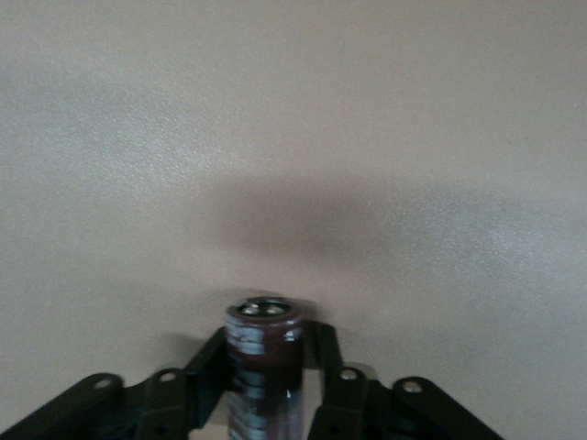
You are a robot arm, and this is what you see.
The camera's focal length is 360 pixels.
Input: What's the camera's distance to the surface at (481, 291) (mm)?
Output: 158 millimeters
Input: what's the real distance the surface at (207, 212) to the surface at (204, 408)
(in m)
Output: 0.074 meters
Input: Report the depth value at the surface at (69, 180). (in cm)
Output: 14.5 centimeters
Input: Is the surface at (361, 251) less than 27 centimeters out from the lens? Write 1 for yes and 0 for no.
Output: 1
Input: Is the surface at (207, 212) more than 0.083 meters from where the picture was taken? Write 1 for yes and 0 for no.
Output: 1
